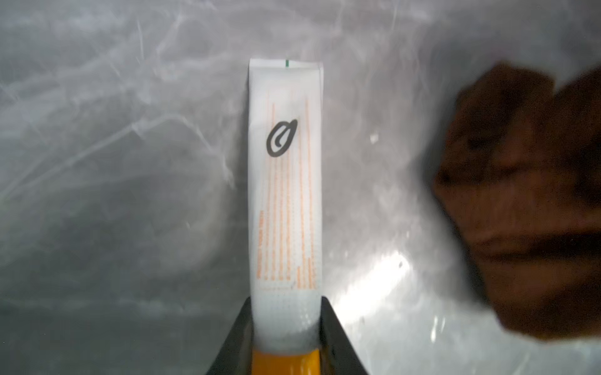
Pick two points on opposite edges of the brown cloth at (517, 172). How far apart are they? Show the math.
True size ≈ 14.2 cm
Opposite edges: (517, 68), (517, 331)
Size in pixels = 331 - 68 = 263 px
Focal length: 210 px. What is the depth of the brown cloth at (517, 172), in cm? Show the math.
Distance = focal length · true size / size in pixels = 210 · 14.2 / 263 = 11.3 cm
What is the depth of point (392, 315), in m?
0.124
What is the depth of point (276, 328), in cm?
7.6
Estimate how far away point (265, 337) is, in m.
0.076
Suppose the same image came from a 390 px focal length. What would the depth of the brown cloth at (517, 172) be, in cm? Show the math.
Distance = focal length · true size / size in pixels = 390 · 14.2 / 263 = 21.1 cm
